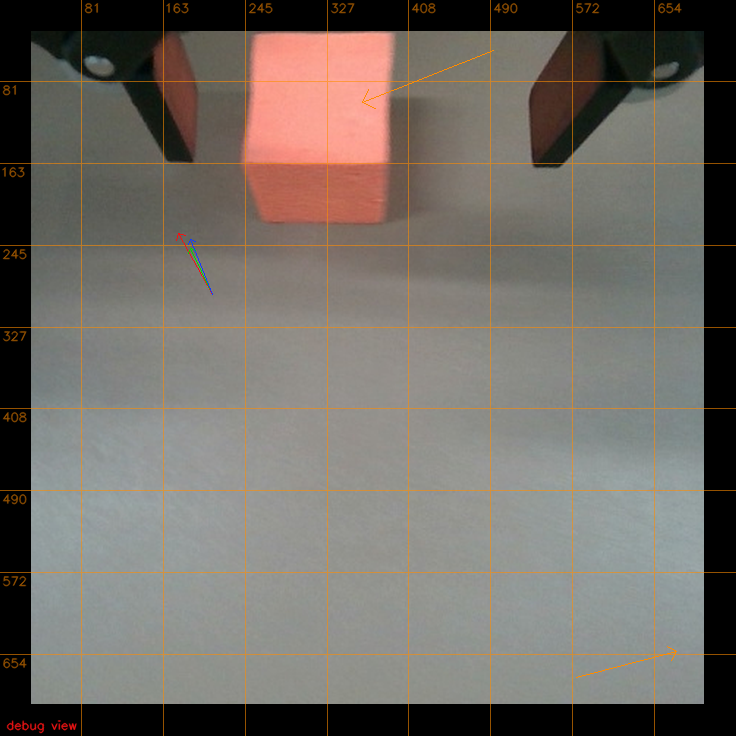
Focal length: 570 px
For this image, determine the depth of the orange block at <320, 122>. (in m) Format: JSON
{"answer_m": 0.233}
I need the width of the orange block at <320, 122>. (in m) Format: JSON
{"answer_m": 0.060}
